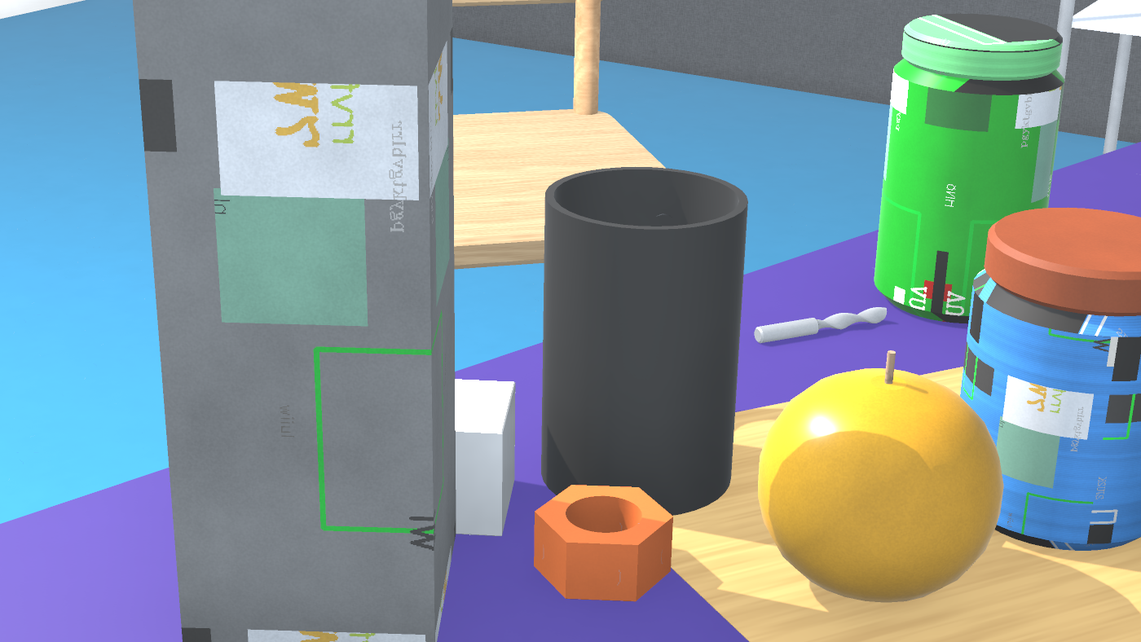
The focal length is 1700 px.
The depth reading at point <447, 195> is 505 mm.
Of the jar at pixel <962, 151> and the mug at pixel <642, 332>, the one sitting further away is the jar.
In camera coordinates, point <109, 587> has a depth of 535 mm.
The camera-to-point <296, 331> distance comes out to 466 mm.
